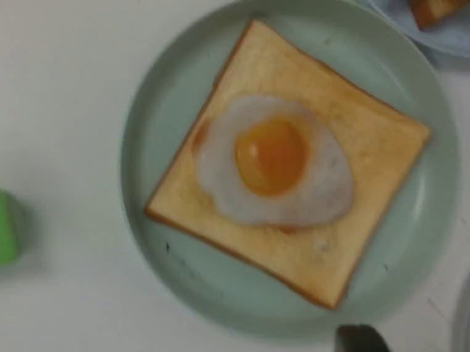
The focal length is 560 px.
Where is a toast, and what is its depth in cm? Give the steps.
Pixel: (308, 257)
Edges: (197, 115), (381, 216)
Size in the image = sqrt((381 - 197)**2 + (216 - 115)**2) = 210 px
Actual size ~ 11.1 cm
Depth = focal length * actual size / size in the image = 560 * 11.1 / 210 = 29.6 cm
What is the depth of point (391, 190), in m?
0.299
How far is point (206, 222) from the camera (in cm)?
27.5
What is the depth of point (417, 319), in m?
0.333
